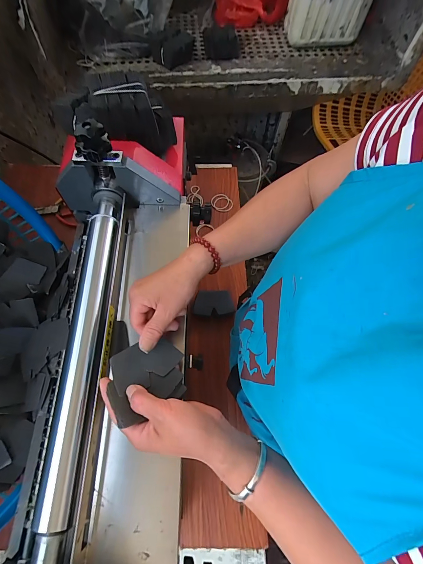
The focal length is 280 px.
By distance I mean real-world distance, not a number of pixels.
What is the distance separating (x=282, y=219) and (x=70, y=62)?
32.95 inches

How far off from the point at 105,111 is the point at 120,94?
0.033 meters

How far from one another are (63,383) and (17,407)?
0.373 feet

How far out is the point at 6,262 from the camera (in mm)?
490

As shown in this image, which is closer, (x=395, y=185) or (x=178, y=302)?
(x=395, y=185)

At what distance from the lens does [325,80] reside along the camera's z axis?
80.0 centimetres

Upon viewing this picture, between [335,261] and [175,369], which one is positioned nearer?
[335,261]

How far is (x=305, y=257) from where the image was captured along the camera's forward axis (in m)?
0.238

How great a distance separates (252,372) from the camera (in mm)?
293

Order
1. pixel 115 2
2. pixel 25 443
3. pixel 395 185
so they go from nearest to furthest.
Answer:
1. pixel 395 185
2. pixel 25 443
3. pixel 115 2

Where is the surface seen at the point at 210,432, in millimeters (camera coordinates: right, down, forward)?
(-2, 148, 274)

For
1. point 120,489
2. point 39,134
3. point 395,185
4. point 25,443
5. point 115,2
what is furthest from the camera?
point 39,134

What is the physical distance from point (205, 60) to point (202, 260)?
768mm

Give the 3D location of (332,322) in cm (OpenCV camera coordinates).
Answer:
(8.1, 2.8, 19.5)

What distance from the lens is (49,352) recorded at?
419 millimetres

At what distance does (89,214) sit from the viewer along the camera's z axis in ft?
1.674

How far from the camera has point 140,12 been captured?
2.513ft

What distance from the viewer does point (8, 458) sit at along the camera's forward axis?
1.312 ft

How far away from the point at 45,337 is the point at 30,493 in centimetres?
20.6

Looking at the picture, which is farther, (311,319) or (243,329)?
(243,329)

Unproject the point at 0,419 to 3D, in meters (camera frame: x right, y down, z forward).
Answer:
(-0.320, 0.210, 0.408)

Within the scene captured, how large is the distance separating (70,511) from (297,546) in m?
0.231

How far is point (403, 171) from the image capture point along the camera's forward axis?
0.658 feet
